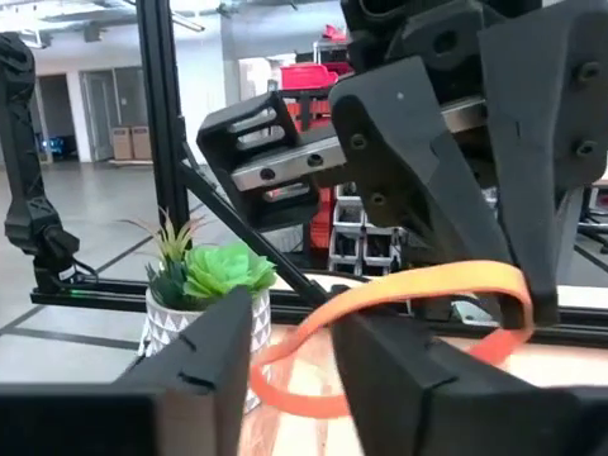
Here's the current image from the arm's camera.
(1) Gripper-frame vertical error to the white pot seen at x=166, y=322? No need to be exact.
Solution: 16 cm down
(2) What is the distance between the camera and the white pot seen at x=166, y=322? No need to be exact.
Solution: about 39 cm
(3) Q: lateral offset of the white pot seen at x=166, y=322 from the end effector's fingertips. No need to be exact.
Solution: 9 cm to the left
